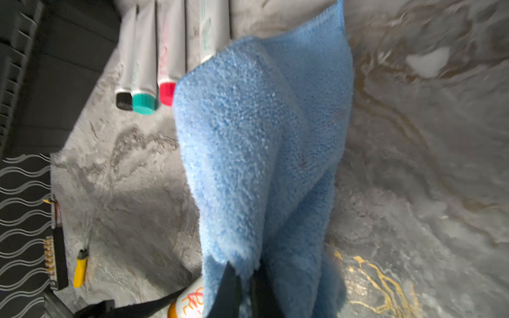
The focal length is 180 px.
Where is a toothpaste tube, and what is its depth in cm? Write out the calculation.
Pixel: (172, 10)
Edge pixels: (159, 52), (185, 53)
Span in the image = √((185 - 159)² + (53 - 52)²) = 26 px
True span ≈ 3.5 cm
Depth = focal length × true span / span in the image = 180 × 3.5 / 26 = 24.2 cm
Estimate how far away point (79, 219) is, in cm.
43.2
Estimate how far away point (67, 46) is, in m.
0.29
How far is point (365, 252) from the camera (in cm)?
14.1
